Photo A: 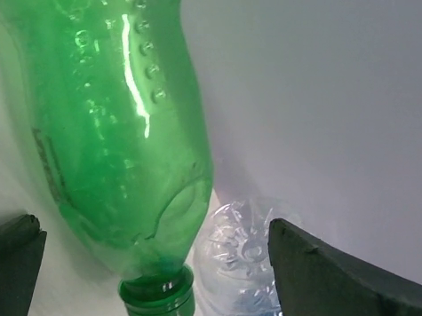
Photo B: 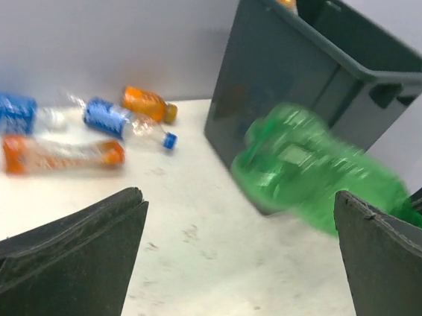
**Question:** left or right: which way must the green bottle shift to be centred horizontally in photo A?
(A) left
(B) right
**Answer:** B

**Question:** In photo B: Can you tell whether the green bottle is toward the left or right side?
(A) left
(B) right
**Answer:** B

